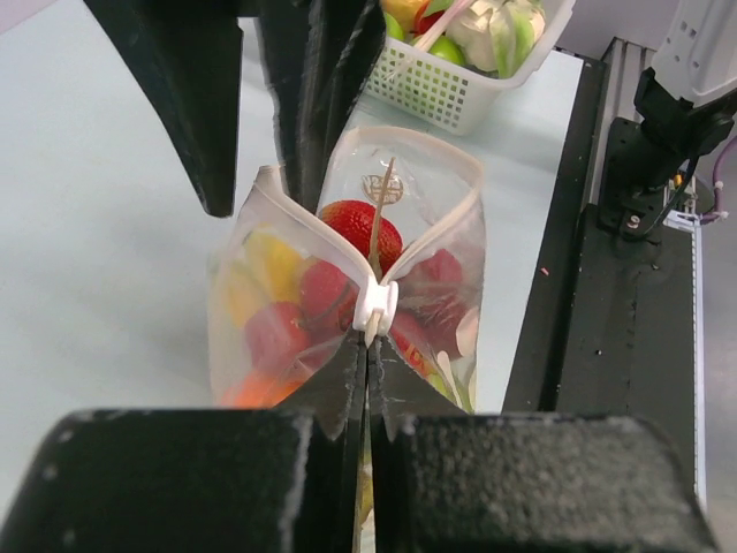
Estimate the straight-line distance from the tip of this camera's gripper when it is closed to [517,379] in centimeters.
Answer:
28.7

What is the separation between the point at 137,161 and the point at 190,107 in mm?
377

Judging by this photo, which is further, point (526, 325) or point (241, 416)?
point (526, 325)

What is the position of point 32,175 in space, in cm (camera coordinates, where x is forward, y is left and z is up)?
(44.6, 34.0, 10.5)

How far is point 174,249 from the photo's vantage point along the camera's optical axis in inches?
16.53

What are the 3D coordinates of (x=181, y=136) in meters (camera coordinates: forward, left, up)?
(0.151, 0.065, 0.048)

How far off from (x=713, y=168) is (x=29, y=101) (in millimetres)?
817

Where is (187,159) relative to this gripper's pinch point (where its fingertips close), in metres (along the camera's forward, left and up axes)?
(0.008, 0.063, 0.060)

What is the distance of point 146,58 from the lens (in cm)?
13.6

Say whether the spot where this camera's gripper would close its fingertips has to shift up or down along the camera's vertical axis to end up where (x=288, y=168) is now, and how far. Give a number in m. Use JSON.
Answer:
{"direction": "up", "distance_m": 0.055}

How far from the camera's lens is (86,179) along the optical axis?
451 millimetres

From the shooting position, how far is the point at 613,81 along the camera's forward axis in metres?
0.649

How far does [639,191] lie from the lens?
0.507 m

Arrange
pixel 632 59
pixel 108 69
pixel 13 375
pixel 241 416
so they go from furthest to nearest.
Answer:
pixel 632 59 > pixel 108 69 > pixel 13 375 > pixel 241 416

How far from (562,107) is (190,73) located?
0.578m

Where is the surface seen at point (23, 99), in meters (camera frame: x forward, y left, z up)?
(0.497, 0.389, 0.201)

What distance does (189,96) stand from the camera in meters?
0.147

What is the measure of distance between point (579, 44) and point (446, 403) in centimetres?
82.1

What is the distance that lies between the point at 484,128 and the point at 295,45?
476 millimetres

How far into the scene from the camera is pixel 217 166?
0.167m

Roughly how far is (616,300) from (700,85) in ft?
0.658

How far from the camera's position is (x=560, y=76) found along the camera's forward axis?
0.638m

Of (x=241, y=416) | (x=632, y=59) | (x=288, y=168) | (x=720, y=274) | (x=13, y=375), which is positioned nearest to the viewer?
(x=241, y=416)

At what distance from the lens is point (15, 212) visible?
1.382ft

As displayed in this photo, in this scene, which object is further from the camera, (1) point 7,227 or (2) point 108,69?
(2) point 108,69

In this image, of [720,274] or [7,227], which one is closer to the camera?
[7,227]

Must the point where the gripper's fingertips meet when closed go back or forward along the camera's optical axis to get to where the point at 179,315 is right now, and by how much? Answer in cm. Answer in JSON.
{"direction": "forward", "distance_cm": 23.8}
